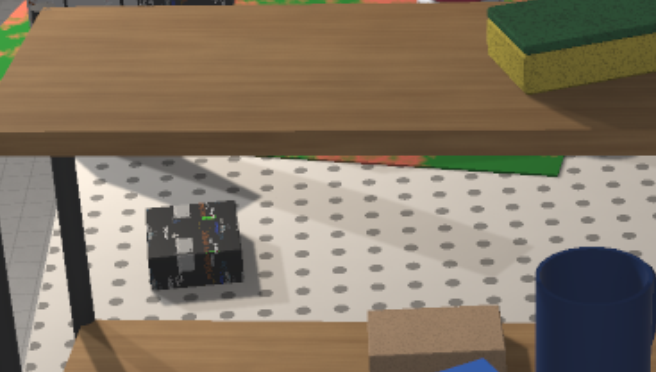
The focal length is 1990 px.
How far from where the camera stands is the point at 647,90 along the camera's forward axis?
1135 millimetres

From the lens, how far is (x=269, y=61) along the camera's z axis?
1.198 metres

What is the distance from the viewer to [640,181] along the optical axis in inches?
62.05

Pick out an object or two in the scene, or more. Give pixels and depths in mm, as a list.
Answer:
- box [433, 342]: 1312 mm
- mug [594, 353]: 1185 mm

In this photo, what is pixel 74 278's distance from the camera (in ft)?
4.527

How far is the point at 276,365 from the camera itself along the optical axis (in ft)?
4.393
